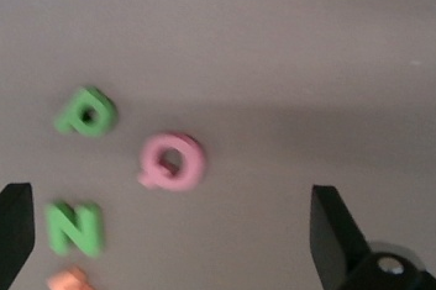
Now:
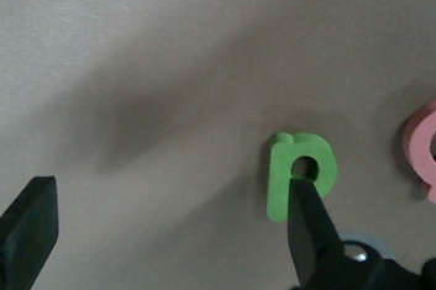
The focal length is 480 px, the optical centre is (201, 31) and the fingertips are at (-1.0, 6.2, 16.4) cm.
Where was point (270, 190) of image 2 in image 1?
[63, 111]
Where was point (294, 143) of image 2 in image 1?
[91, 96]
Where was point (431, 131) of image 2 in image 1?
[165, 146]
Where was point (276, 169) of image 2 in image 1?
[72, 102]
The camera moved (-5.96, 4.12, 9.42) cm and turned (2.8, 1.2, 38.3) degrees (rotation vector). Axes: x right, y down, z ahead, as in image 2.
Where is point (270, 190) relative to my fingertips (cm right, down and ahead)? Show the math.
In image 1: (63, 111)
Lens distortion: small
With the camera's turn undone = (63, 111) rotated by (-2.8, -1.2, -38.3) degrees = (139, 207)
Disparity in x = 139 - 270 = -131 px
Pixels from centre = 139 - 201 = -62 px
Depth = (focal length * move right - pixels from centre * move ahead) / disparity = (480 * (-5.96) - (-62) * 9.42) / (-131) = (-2860.8 - (-584.04)) / (-131) = -2276.76 / (-131) = 17.4 cm
Right of the camera = (x - centre x) * depth / focal length = (270 - 201) * 17.4 / 480 = 2.5 cm
Down from the camera = (y - centre y) * depth / focal length = (190 - 31) * 17.4 / 480 = 5.8 cm
From the fingertips = (right, down, depth) - fingertips = (2.5, 5.8, 17.4) - (-1.0, 6.2, 16.4) = (3.5, -0.4, 1.0) cm
Would closing now pinch that exact spot? maybe
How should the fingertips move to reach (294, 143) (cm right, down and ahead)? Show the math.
In image 1: (91, 96)
Lens distortion: small
With the camera's turn undone = (91, 96) rotated by (-2.8, -1.2, -38.3) degrees = (153, 177)
Disparity in x = 153 - 294 = -141 px
Pixels from centre = 153 - 201 = -48 px
Depth = (focal length * move right - pixels from centre * move ahead) / disparity = (480 * (-5.96) - (-48) * 9.42) / (-141) = (-2860.8 - (-452.16)) / (-141) = -2408.64 / (-141) = 17.1 cm
Right of the camera = (x - centre x) * depth / focal length = (294 - 201) * 17.1 / 480 = 3.3 cm
Down from the camera = (y - centre y) * depth / focal length = (143 - 31) * 17.1 / 480 = 4.0 cm
From the fingertips = (right, down, depth) - fingertips = (3.3, 4.0, 17.1) - (-1.0, 6.2, 16.4) = (4.3, -2.2, 0.7) cm
Would closing now pinch that exact spot? no
